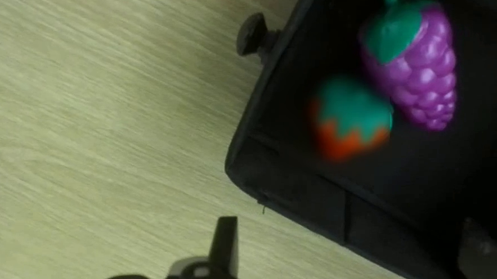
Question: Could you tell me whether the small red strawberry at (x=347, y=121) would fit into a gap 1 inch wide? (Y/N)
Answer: N

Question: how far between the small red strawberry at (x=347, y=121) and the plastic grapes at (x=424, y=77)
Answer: The distance of the small red strawberry at (x=347, y=121) from the plastic grapes at (x=424, y=77) is about 1.7 inches.

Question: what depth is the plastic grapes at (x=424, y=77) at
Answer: The plastic grapes at (x=424, y=77) sits 7.5 inches from the camera.

